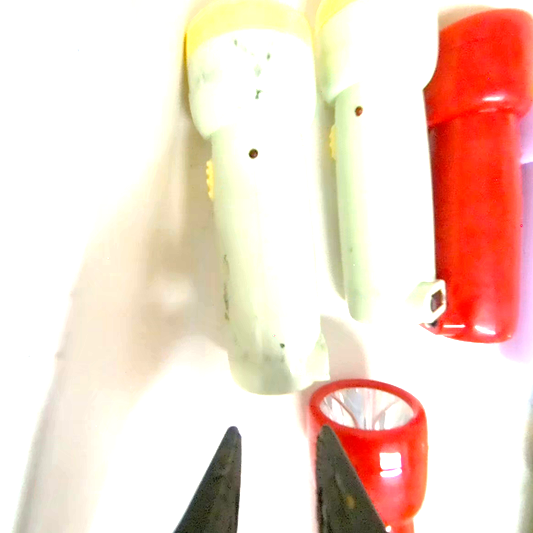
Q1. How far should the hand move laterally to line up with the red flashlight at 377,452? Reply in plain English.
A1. It's 3.4 centimeters right.

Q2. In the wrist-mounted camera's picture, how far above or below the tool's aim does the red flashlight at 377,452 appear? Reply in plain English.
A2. Target offset 1.2 centimeters down.

